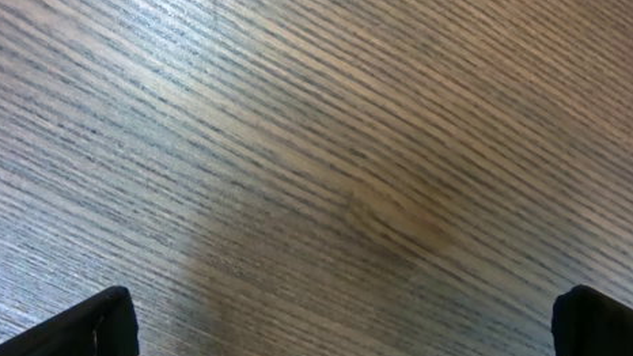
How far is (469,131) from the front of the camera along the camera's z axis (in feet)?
0.40

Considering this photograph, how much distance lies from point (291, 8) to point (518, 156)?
0.08 meters

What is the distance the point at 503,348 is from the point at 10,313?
0.14m

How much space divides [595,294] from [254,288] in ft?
0.27

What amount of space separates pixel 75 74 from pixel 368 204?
0.09m

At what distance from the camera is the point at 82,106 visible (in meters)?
0.12

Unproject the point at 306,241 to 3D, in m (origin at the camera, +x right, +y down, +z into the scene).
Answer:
(-0.002, 0.017, 0.123)

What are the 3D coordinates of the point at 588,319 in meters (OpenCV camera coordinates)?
(0.053, 0.028, 0.083)

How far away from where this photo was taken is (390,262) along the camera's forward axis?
12.3cm

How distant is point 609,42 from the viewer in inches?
4.66

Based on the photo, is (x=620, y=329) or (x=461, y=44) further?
(x=461, y=44)

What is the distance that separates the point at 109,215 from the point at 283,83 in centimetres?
5.8

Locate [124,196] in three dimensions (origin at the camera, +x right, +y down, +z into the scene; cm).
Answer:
(-5.1, 0.5, 12.3)

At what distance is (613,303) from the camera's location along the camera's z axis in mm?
79

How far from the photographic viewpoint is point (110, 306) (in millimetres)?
90

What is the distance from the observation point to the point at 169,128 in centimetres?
12.1

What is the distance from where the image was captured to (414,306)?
0.12 m

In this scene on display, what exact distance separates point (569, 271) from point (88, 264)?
134 millimetres

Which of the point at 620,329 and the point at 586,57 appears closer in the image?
the point at 620,329

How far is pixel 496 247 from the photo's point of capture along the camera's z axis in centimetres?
12.3
